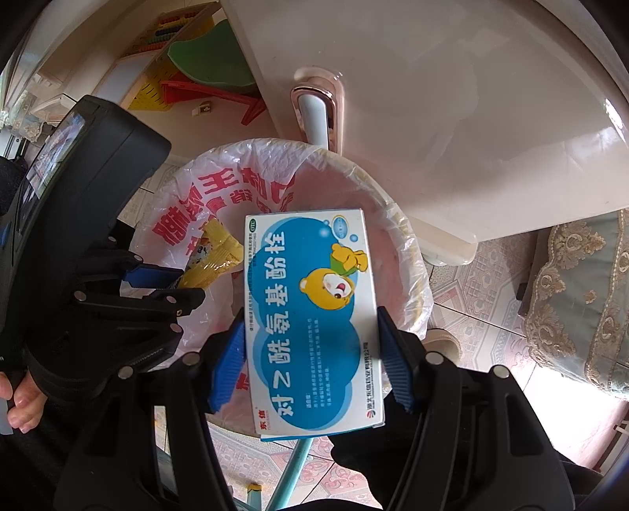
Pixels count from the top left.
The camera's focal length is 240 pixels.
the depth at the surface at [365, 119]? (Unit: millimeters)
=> 140 millimeters
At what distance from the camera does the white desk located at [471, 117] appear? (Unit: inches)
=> 3.7 inches
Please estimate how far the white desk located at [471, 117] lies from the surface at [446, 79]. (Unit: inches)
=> 1.1 inches
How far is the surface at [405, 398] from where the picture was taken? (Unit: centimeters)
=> 6.5 centimeters
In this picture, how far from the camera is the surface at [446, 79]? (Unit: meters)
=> 0.079 meters
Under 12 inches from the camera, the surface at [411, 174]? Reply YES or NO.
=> YES
